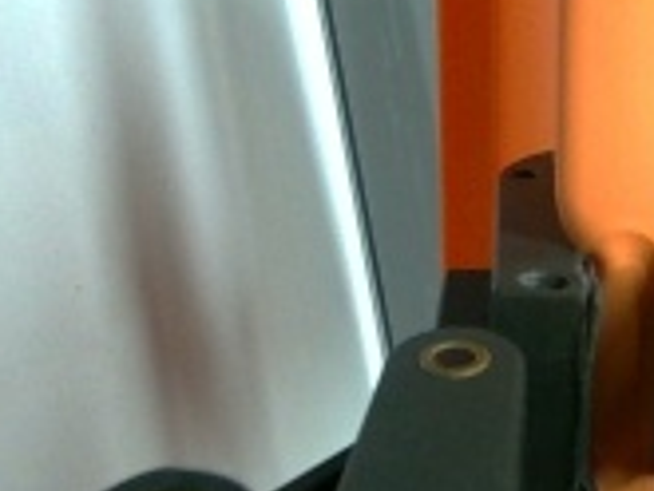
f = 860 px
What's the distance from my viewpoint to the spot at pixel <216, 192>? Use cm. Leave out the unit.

16.6

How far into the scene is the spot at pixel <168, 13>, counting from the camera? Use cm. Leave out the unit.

16.3

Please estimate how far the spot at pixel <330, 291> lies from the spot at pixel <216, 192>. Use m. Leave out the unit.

0.036

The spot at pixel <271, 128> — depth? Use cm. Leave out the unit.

18.2

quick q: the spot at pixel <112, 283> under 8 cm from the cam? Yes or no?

No

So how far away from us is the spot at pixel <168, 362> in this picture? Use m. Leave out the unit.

0.153

